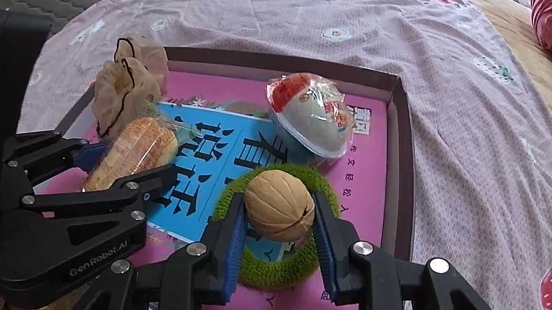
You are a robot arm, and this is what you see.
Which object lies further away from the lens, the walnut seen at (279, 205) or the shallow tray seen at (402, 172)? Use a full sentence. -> Between the walnut seen at (279, 205) and the shallow tray seen at (402, 172), the greater distance from the camera belongs to the shallow tray.
